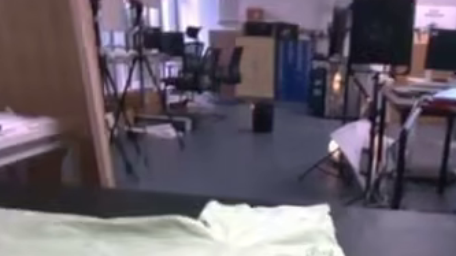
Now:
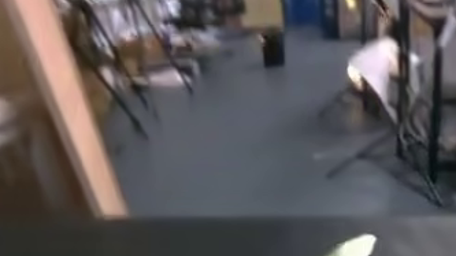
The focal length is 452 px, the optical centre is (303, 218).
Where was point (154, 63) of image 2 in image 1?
[150, 116]
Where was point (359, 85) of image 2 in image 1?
[336, 157]
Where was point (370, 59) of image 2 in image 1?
[348, 135]
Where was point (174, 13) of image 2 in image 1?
[174, 75]
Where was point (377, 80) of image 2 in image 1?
[352, 152]
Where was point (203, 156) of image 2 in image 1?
hidden
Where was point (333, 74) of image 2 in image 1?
[315, 146]
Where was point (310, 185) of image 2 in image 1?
hidden
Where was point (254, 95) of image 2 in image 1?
[240, 155]
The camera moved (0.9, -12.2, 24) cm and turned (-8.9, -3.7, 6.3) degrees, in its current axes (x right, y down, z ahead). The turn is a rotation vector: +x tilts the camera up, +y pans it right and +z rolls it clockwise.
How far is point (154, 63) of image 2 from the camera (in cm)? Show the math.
Match in image 1: (150, 116)
Lens distortion: small
Corrected for the turn = (150, 116) rotated by (8.9, 3.7, -6.3) degrees = (161, 59)
Shift in x = 161 − 154 = 7 px, too small to triangulate
Estimated depth ≈ 489.6 cm
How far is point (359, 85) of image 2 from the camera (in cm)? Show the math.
Match in image 1: (336, 157)
Lens distortion: small
Corrected for the turn = (336, 157) rotated by (8.9, 3.7, -6.3) degrees = (356, 78)
Shift in y = 78 − 85 = -7 px, too small to triangulate
Estimated depth ≈ 355.1 cm
